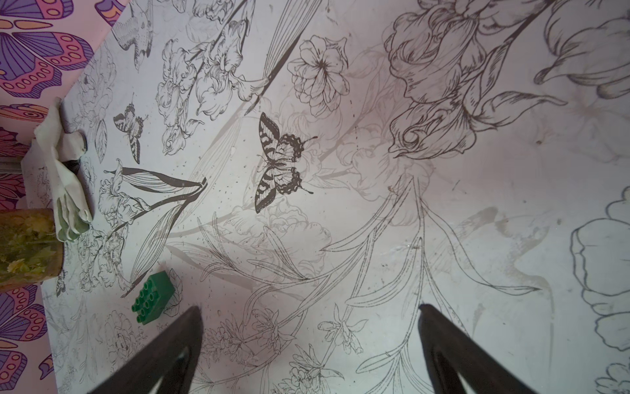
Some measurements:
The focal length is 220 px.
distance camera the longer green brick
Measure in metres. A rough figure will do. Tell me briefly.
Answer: The longer green brick lies at roughly 0.28 metres from the camera.
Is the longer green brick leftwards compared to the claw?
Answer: yes
